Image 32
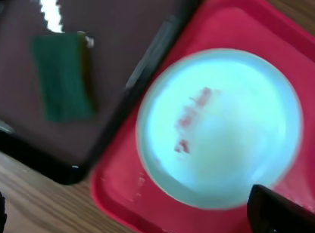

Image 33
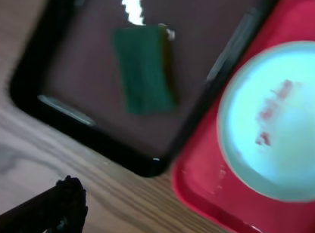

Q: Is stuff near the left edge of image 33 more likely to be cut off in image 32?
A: yes
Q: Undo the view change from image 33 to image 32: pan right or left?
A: left
